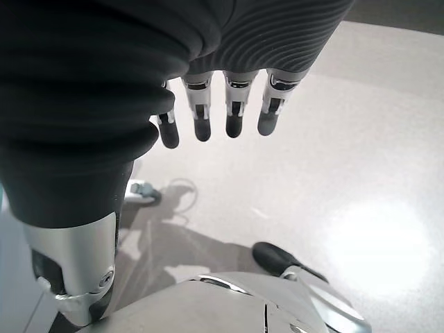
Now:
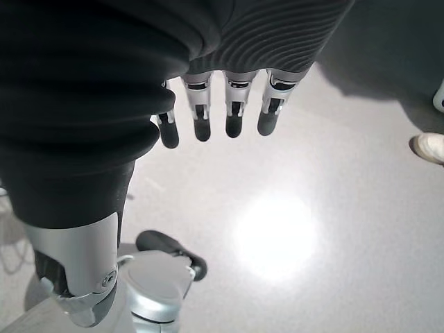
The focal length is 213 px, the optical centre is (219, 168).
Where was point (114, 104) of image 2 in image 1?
on the gripper
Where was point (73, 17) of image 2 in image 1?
on the gripper
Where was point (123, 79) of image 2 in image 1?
on the gripper
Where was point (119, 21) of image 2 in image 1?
on the gripper
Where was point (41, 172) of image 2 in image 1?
on the gripper
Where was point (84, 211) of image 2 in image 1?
on the gripper
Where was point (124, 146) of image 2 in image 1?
on the gripper
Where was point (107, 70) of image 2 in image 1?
on the gripper
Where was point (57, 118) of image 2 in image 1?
on the gripper
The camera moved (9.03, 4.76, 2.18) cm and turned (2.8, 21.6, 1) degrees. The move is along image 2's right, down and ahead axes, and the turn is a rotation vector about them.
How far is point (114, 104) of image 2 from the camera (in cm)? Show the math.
Same point in image 1: it moves with the camera, so can't triangulate
Estimated depth ≈ 5.4 cm
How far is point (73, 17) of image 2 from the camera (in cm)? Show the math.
Same point in image 1: it moves with the camera, so can't triangulate
Estimated depth ≈ 4.1 cm
